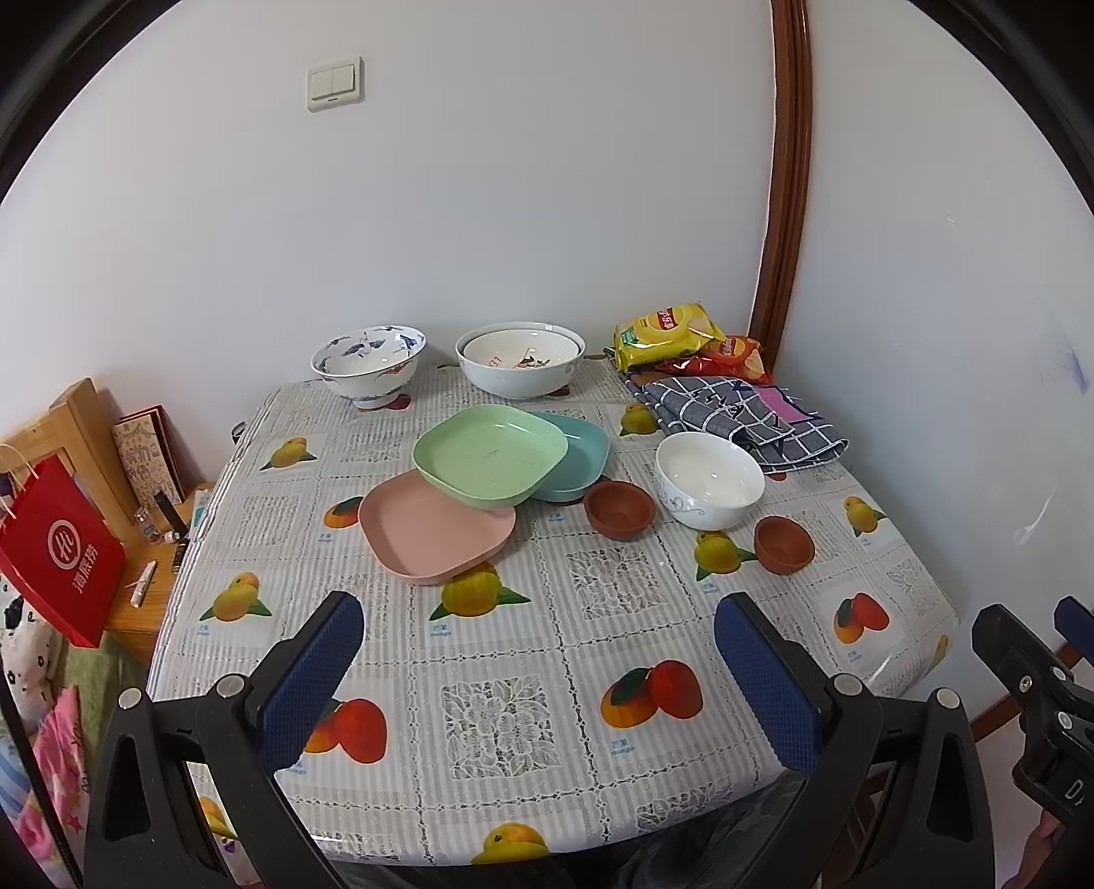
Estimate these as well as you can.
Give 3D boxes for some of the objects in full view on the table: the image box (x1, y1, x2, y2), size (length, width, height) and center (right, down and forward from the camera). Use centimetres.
1. small brown bowl: [583, 480, 655, 540]; [6.9, 6.5, 2.7]; [7.3, 7.2, 41.8] cm

